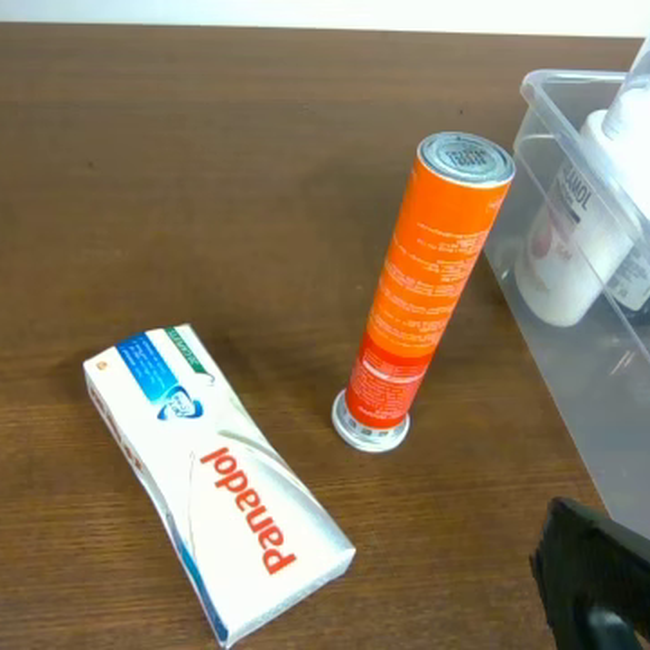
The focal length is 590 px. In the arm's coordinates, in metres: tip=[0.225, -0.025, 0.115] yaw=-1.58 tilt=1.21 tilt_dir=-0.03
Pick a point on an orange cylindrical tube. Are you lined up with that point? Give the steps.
Orange cylindrical tube: at (464, 168)
Where the gripper would land if it went straight down: below the image
Offset right in the image ≈ 0.055 m
Offset up in the image ≈ 0.101 m
Image right, in the arm's axes = (cos(yaw), sin(yaw)) = (cos(-1.58), sin(-1.58)) = (-0.009, -1.000)
Image up, in the arm's axes = (-sin(yaw), cos(yaw)) = (1.000, -0.009)
Move = offset right · image right + offset up · image up = 0.055 · (-0.009, -1.000) + 0.101 · (1.000, -0.009) = (0.101, -0.056) m
Goal = tip + move = (0.225, -0.025) + (0.101, -0.056) = (0.326, -0.081) m
Distance to move = √(0.101² + (-0.056)²) = 0.115 m
Lined up (within 0.02 m)? 0.115 ≥ 0.02, so no
